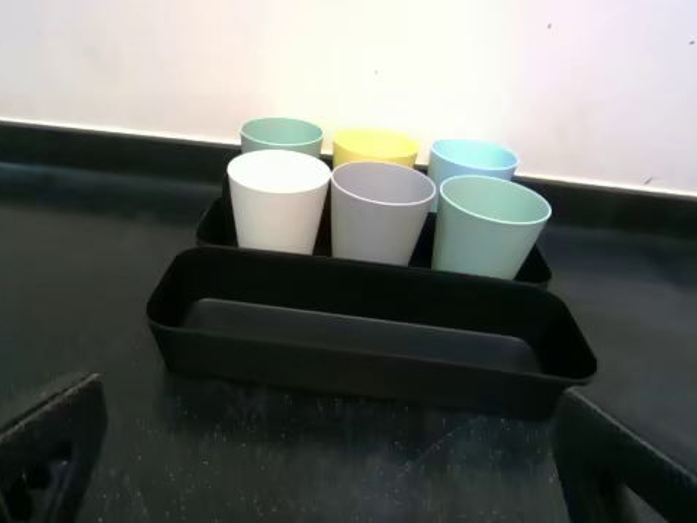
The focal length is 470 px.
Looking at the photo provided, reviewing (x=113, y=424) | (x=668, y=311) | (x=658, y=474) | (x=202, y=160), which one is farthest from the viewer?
(x=202, y=160)

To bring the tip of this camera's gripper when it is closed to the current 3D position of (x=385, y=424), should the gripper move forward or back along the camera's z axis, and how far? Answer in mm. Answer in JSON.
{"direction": "forward", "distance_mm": 173}

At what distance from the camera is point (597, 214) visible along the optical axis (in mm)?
491

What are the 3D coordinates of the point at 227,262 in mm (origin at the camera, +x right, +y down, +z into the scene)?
(-85, 1, 323)

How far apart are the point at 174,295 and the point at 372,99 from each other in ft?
0.861

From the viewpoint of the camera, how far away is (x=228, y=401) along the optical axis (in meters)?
0.268

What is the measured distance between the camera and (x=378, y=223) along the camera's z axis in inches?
12.71

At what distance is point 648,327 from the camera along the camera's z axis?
378 mm

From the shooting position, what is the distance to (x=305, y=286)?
1.090 feet

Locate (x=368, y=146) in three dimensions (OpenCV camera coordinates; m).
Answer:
(0.016, -0.103, 0.426)

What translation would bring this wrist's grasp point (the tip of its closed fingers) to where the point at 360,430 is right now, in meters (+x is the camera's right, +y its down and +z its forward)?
(0.015, 0.058, 0.168)

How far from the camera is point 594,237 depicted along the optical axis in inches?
19.26

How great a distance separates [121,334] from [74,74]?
0.303 m

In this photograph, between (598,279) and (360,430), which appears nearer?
(360,430)

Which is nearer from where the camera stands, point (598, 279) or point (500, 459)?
point (500, 459)

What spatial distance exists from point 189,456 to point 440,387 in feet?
0.464

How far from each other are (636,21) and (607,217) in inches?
6.95

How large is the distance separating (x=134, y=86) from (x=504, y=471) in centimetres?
45.6

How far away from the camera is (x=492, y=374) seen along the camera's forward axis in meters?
0.261

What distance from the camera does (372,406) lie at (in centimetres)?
27.9

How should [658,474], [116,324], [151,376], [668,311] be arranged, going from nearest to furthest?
[658,474], [151,376], [116,324], [668,311]

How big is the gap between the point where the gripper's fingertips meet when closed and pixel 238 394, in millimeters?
190

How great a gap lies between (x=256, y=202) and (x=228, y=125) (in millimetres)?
189

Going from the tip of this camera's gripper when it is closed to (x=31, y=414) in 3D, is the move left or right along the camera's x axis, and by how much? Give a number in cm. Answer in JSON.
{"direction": "left", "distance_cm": 4.0}

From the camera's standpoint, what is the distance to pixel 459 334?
0.341 m

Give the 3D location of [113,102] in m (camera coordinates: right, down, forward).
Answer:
(-0.241, -0.163, 0.461)

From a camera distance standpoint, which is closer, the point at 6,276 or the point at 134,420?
the point at 134,420
